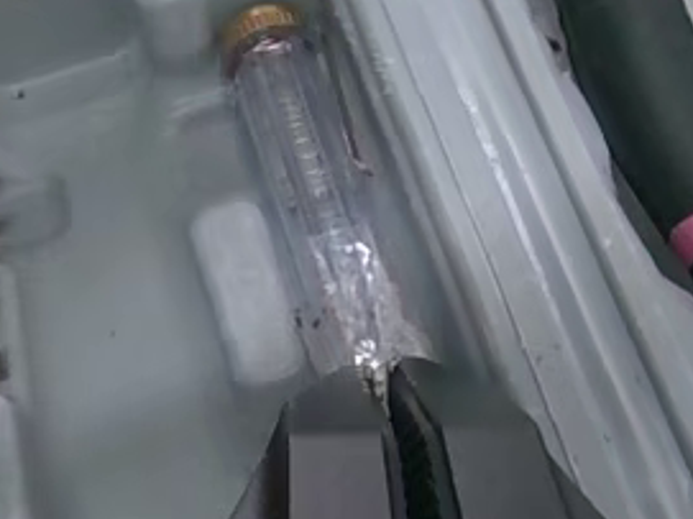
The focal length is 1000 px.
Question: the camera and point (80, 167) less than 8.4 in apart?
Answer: Yes.

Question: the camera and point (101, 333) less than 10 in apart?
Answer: Yes.

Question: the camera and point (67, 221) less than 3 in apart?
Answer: No.

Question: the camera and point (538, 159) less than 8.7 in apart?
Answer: Yes.

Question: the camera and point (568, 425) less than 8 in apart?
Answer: Yes.

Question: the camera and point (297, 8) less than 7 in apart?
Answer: Yes.

